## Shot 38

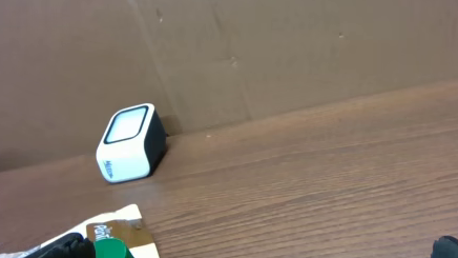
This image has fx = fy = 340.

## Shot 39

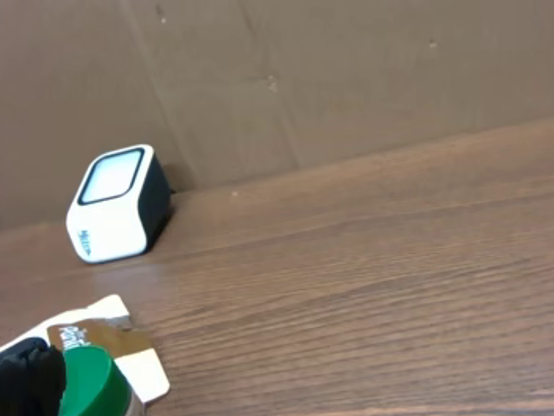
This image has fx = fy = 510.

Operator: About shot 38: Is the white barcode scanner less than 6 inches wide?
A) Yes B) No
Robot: A
